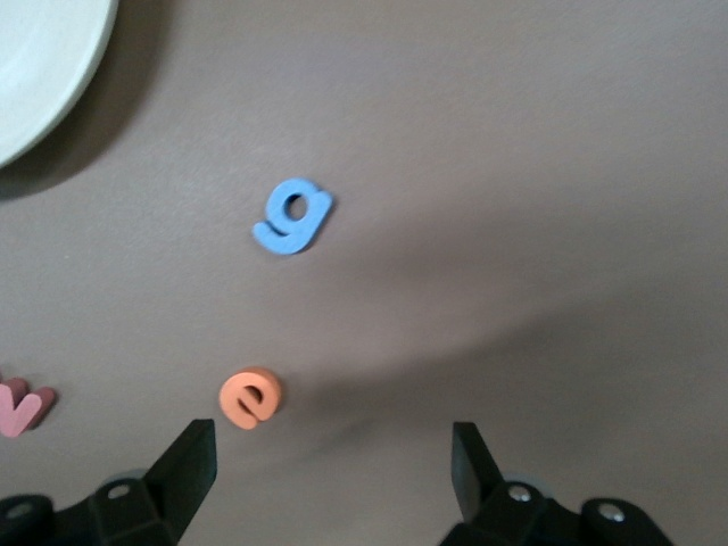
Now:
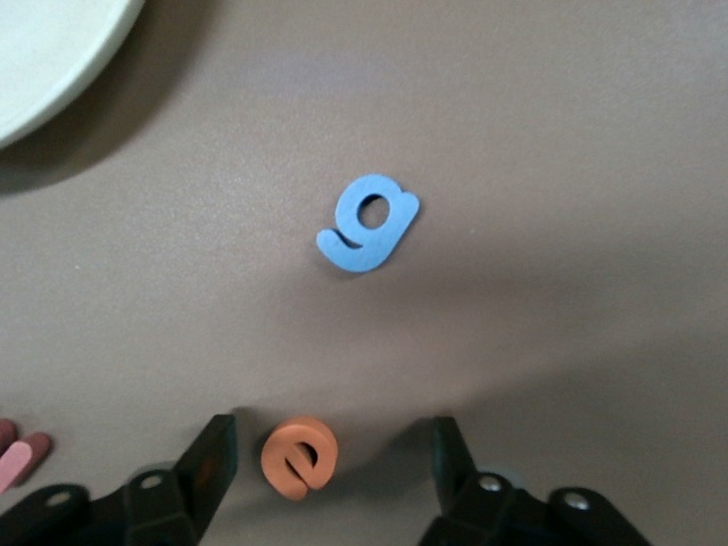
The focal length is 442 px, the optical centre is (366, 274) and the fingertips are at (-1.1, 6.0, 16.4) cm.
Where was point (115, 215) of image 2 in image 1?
[94, 214]
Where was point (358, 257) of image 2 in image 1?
[286, 243]
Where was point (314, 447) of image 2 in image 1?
[260, 389]
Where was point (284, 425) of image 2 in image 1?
[237, 373]
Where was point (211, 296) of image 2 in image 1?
[174, 276]
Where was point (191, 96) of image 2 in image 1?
[151, 115]
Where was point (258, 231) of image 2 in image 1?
[209, 224]
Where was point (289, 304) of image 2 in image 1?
[236, 280]
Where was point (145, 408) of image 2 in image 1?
[128, 366]
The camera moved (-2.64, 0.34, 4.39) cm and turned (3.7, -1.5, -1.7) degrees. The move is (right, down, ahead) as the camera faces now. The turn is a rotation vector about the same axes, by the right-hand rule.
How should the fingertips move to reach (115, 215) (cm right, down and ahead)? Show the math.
Match in image 1: (94, 214)
Lens distortion: small
Corrected for the turn = (94, 214) rotated by (-3.7, 1.5, 1.7) degrees = (113, 236)
Shift in y = 236 − 215 = 21 px
Pixels from centre = 236 − 274 = -38 px
Depth = (focal length × move down − pixels from centre × move ahead) / shift = (442 × 0.34 − (-38) × 4.39) / 21 = (150.28 − (-166.82)) / 21 = 317.1 / 21 = 15.1 cm
Right of the camera ≈ -8.7 cm
Down from the camera ≈ -2.1 cm
Offset = (right, down, depth) − fingertips = (-8.7, -2.1, 15.1) − (-1.1, 6.0, 16.4) = (-7.6, -8.1, -1.3) cm
Would the fingertips close on that exact spot? no
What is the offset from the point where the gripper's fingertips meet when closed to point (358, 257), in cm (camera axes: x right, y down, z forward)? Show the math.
Match in image 1: (286, 243)
Lens distortion: small
Corrected for the turn = (286, 243) rotated by (-3.7, 1.5, 1.7) degrees = (299, 269)
Shift in x = 299 − 358 = -59 px
Pixels from centre = 299 − 366 = -67 px
Depth = (focal length × move right − pixels from centre × move ahead) / shift = (442 × (-2.64) − (-67) × 4.39) / (-59) = (-1166.88 − (-294.13)) / (-59) = -872.75 / (-59) = 14.8 cm
Right of the camera = (x − centre x) × depth / focal length = (358 − 366) × 14.8 / 442 = -0.3 cm
Down from the camera = (y − centre y) × depth / focal length = (257 − 274) × 14.8 / 442 = -0.6 cm
Offset = (right, down, depth) − fingertips = (-0.3, -0.6, 14.8) − (-1.1, 6.0, 16.4) = (0.8, -6.6, -1.6) cm
Would the fingertips close on that exact spot? no
